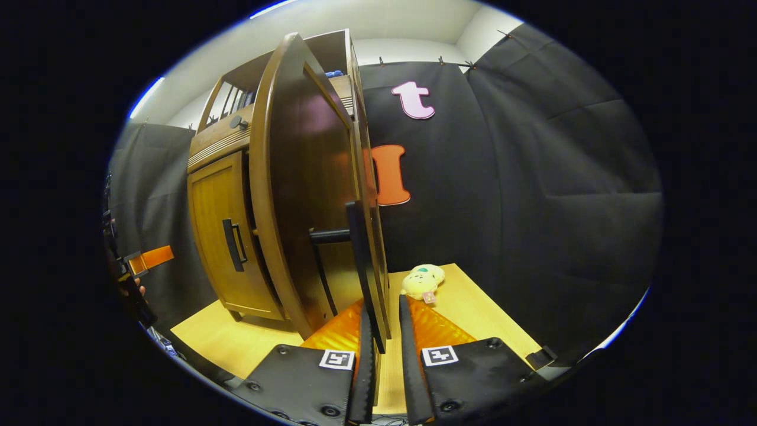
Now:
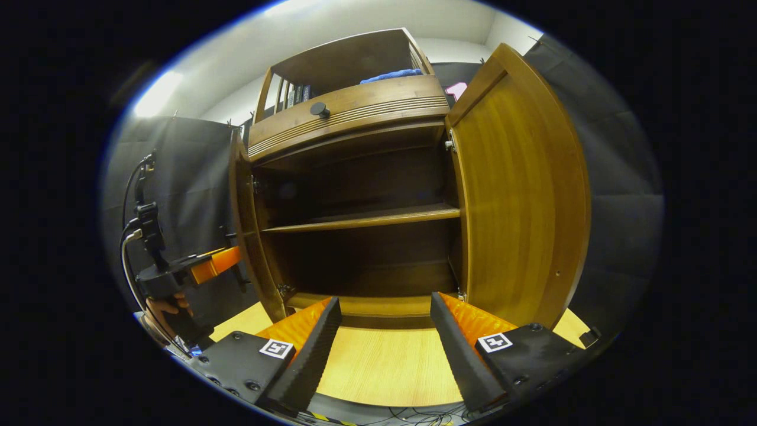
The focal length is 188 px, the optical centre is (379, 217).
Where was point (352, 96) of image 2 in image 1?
hidden
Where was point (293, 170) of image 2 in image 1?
hidden
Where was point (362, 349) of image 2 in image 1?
hidden
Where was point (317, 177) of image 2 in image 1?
hidden
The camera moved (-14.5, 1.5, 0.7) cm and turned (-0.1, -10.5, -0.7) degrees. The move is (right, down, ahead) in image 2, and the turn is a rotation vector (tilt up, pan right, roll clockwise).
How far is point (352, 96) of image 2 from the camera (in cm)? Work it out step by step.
In image 1: hidden, so can't triangulate
Estimated depth: about 36.8 cm
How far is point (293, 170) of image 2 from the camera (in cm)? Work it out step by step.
In image 1: hidden, so can't triangulate
Estimated depth: about 64.1 cm
